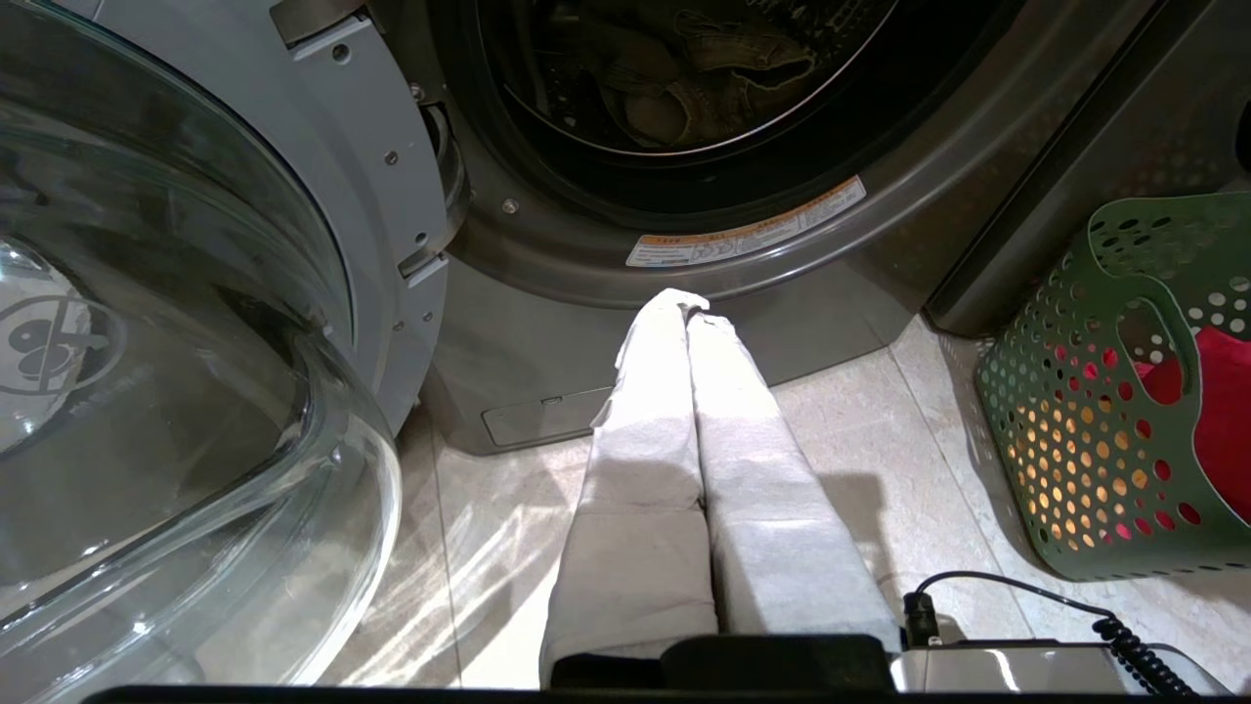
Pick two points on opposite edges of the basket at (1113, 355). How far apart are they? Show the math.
Actual span ~ 40.5 cm
Edge pixels: (1113, 202), (1113, 578)
Apparent span = 578 - 202 = 376 px
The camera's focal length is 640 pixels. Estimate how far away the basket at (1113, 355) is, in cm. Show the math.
Distance from the camera = focal length * actual span / apparent span = 640 * 40.5 / 376 = 68.9 cm
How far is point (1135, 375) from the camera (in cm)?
60.2
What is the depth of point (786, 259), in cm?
63.4
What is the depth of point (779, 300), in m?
0.681
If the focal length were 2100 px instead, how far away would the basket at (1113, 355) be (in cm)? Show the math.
Distance from the camera = focal length * actual span / apparent span = 2100 * 40.5 / 376 = 226.2 cm
